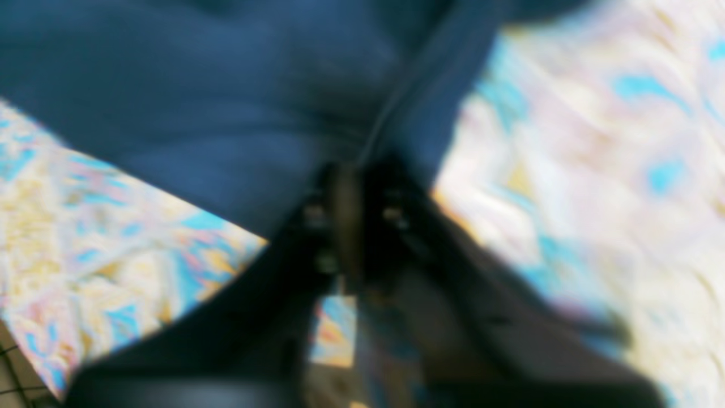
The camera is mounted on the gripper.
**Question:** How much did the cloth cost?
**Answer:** The photo can't show that.

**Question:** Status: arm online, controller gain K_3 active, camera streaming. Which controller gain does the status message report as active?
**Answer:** K_3

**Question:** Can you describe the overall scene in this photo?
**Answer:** A blurry close-up shows dark blue fabric lying on a surface with a colorful pattern of light blue, white, pink and yellow. Dark gripper parts reach in from the bottom of the frame, and a bit of tiled surface shows in the lower left corner.

**Question:** How far into the scene is the spot at [22, 208], counting from the camera (m)?
**Answer:** about 0.209 m

**Question:** How far apart, point to point, are the point @ [595, 170] and the spot at [341, 87] (m)?
**Answer:** about 0.096 m

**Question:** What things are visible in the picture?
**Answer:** Dark blue fabric, a multicolored patterned surface, dark gripper parts, some tiles

